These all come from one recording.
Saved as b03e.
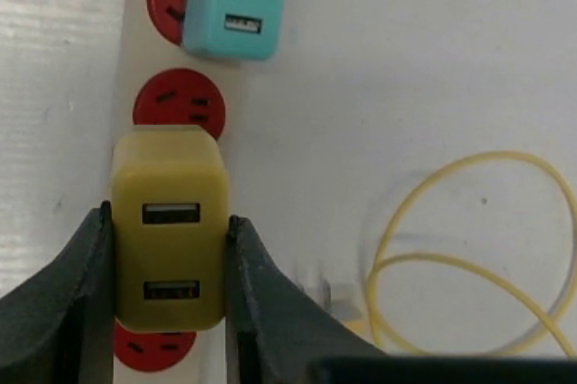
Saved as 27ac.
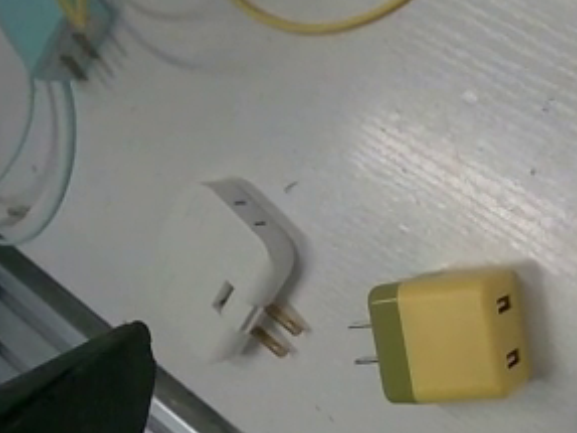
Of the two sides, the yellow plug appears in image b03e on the left.
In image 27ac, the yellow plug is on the right.
